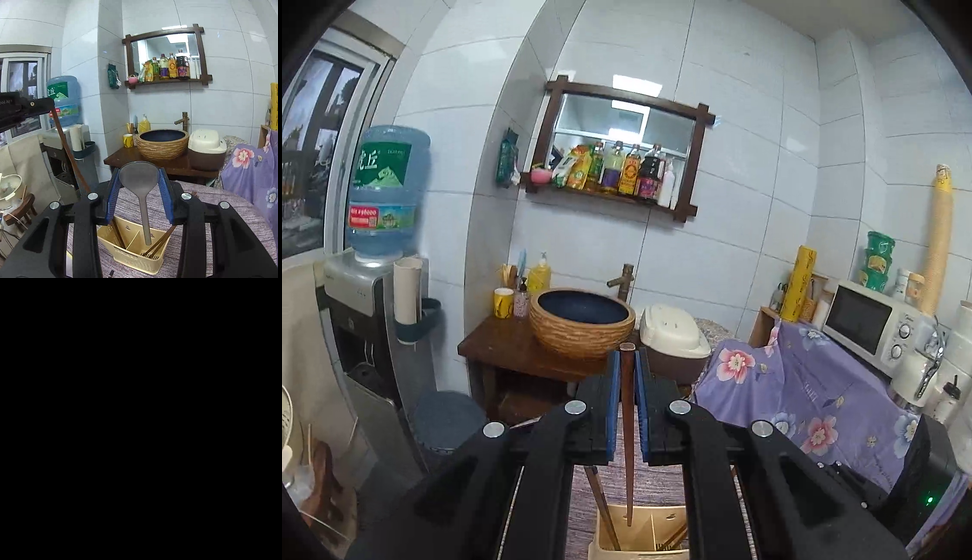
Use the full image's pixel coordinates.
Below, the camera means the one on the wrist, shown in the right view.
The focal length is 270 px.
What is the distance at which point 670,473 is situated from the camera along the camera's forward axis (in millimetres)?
453

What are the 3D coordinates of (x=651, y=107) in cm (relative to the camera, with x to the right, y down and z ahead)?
(10.7, -80.9, 96.9)

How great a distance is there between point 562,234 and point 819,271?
4.137ft

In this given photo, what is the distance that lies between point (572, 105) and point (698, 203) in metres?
0.739

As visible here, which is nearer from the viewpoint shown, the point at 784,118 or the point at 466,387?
the point at 466,387

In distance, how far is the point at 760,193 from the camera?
1.121 m

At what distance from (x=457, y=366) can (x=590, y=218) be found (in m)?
0.819

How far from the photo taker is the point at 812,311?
100.9cm

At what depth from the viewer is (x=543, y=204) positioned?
3.529ft

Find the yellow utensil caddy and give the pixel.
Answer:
(649, 534)

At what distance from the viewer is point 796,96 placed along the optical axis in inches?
38.12

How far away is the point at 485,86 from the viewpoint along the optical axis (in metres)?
0.568

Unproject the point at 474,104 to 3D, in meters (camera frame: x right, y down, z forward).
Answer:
(-0.491, -0.593, 0.582)

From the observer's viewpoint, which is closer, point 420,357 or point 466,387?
point 420,357

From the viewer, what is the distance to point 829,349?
76.7cm

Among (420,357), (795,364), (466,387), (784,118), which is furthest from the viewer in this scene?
(784,118)

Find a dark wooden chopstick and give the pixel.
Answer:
(625, 435)

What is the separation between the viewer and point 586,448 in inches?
2.49

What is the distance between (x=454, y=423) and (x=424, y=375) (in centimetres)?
22.2
